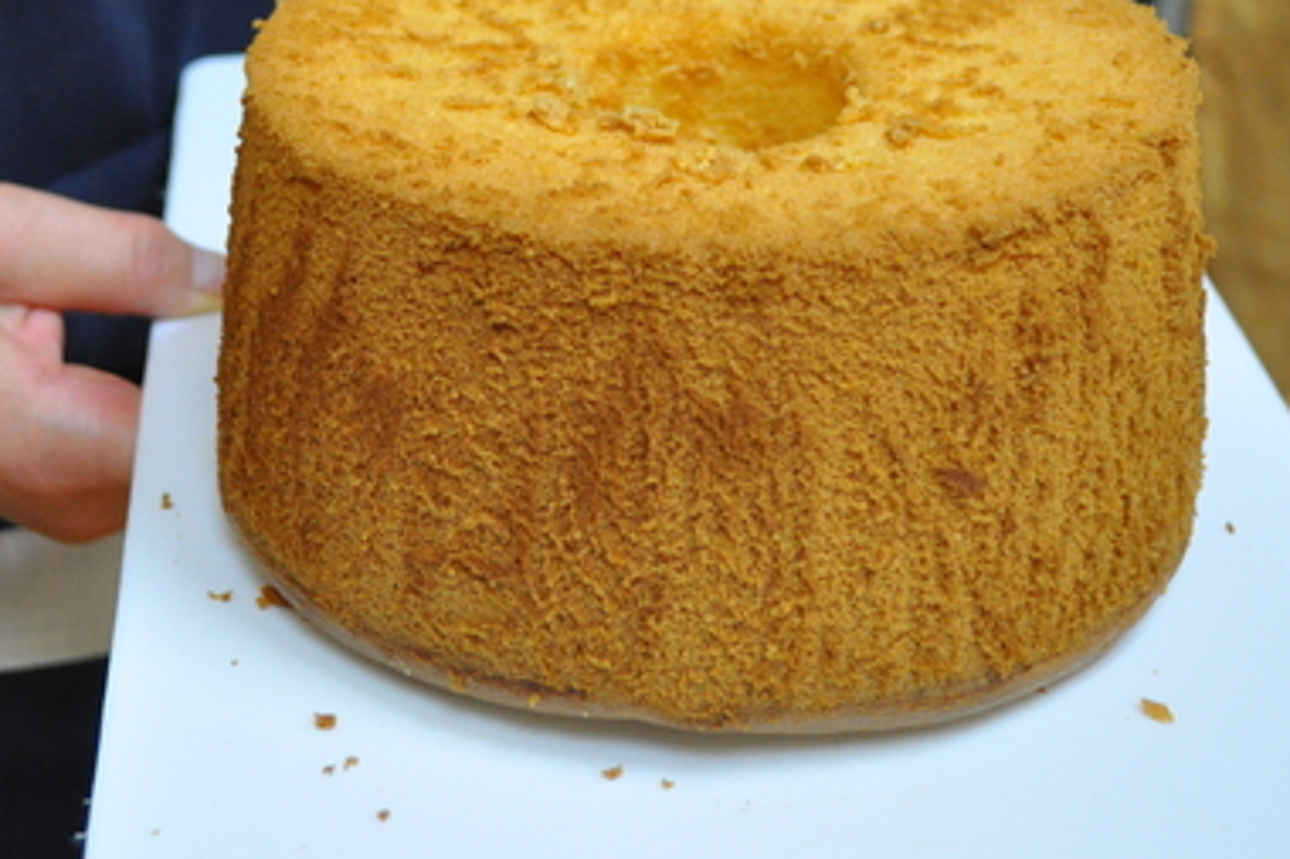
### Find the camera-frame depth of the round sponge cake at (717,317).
60.8 centimetres.

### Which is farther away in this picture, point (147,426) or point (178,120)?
Point (178,120).

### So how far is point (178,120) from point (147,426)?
14.8 centimetres.

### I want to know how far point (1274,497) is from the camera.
67.7 centimetres.

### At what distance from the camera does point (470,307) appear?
62.4 centimetres.

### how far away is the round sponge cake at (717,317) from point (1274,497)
15.6 centimetres.

